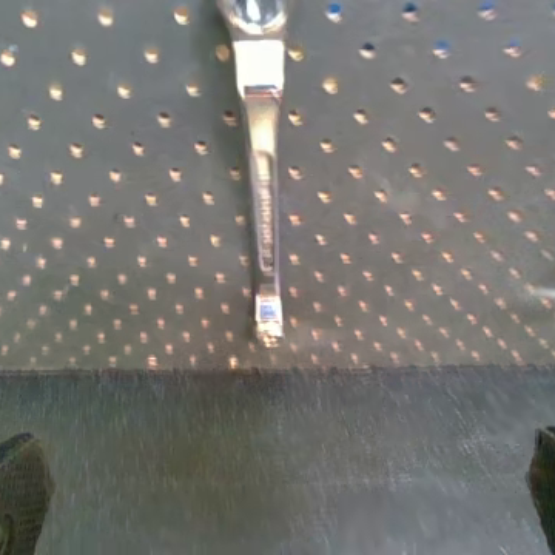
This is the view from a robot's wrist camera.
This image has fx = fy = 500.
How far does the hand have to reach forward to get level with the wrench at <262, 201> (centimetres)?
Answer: approx. 14.0 cm
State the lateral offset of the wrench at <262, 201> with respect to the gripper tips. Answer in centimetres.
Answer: left by 1.6 cm
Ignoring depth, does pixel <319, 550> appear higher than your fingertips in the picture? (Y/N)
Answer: N
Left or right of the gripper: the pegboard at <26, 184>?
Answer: left
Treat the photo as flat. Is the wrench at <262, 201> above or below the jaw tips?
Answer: above
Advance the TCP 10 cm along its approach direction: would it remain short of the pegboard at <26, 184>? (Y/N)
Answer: Y
